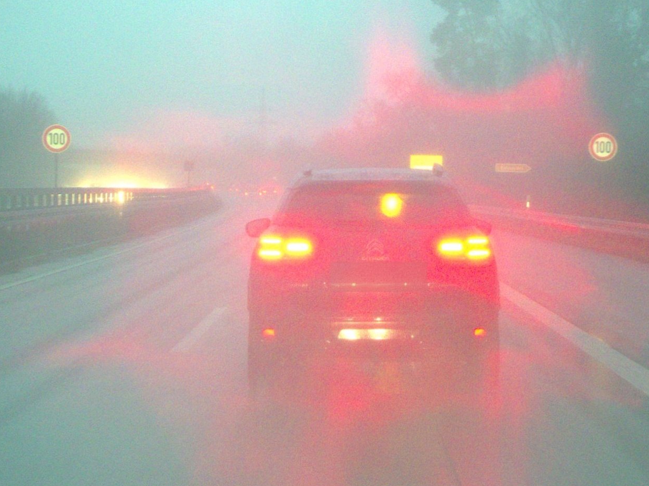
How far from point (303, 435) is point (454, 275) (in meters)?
1.40

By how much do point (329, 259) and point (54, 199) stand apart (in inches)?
1453

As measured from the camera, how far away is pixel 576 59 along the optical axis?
47579 mm

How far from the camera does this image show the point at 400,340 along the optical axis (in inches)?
453

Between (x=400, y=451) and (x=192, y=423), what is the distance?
1.35 metres

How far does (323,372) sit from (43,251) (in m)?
36.9

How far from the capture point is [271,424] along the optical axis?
1159cm

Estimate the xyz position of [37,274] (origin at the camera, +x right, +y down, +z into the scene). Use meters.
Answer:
(-7.58, 0.82, 47.72)

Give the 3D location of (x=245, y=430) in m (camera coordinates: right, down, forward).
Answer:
(-0.50, 1.19, 11.51)

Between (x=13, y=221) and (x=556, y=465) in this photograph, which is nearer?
(x=556, y=465)

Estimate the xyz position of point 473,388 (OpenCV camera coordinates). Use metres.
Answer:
(0.96, 0.94, 11.57)

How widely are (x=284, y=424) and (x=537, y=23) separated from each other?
122 ft

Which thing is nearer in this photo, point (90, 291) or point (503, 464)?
point (503, 464)

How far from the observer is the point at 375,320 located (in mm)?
11485

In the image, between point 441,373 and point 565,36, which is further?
point 565,36

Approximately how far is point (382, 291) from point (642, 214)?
1455 inches

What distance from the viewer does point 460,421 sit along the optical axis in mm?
11558

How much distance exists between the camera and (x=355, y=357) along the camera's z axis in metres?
11.4

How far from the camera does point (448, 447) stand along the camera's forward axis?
1138 centimetres

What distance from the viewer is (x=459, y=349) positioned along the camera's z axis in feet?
37.9

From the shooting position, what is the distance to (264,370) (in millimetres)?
11536
